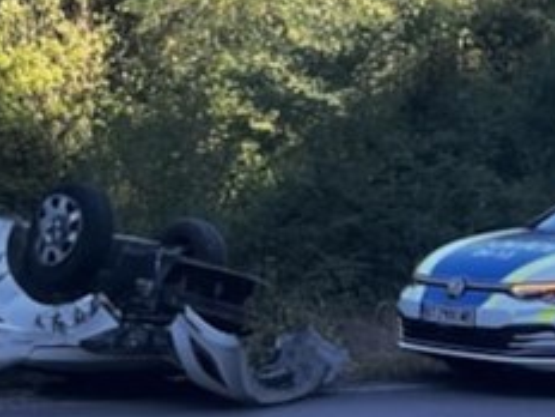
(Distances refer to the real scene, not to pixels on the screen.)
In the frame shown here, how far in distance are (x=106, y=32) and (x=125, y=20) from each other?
1.69ft

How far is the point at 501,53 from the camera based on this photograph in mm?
24061

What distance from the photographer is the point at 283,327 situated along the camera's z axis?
1387 cm

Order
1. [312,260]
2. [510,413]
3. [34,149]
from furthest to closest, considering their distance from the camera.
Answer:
1. [34,149]
2. [312,260]
3. [510,413]

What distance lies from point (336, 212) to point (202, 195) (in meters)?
1.50

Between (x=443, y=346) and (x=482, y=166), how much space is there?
5.47 metres

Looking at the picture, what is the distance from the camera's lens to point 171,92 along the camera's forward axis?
24039 mm

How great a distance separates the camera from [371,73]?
22.7 meters

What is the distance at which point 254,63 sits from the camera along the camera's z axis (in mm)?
22766

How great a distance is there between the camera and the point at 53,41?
93.4 ft

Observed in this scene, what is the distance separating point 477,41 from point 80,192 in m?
11.6

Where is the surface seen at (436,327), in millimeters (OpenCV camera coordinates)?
(1065, 793, 14169)

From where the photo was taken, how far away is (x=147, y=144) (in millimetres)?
20477

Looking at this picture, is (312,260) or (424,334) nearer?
(424,334)

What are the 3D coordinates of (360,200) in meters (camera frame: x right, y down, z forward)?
(0.74, -0.07, 18.90)

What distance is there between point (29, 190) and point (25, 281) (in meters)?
14.2

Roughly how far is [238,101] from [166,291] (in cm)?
924

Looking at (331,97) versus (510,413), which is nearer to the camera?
(510,413)

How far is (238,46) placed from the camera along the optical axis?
85.0ft

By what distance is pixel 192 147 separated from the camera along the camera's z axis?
20.5 meters

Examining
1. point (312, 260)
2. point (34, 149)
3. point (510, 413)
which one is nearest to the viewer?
point (510, 413)

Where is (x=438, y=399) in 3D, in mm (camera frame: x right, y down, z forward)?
(1049, 1235, 13731)

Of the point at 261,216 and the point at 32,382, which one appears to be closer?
the point at 32,382
